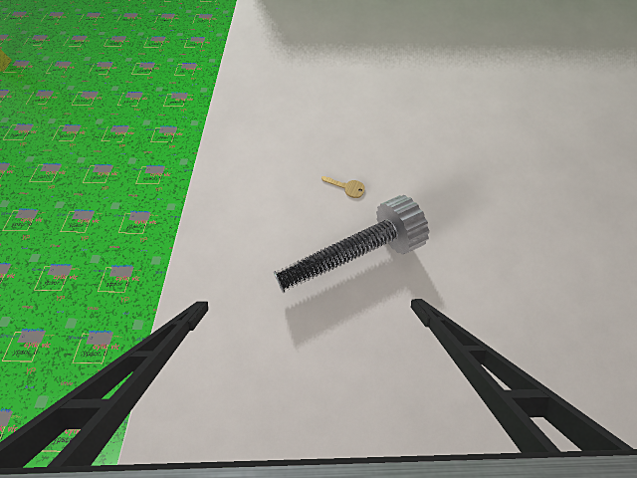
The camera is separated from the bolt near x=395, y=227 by eight inches.
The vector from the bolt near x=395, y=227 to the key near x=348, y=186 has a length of three inches.
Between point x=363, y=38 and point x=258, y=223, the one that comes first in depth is point x=258, y=223.
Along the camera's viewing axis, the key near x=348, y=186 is ten inches out.
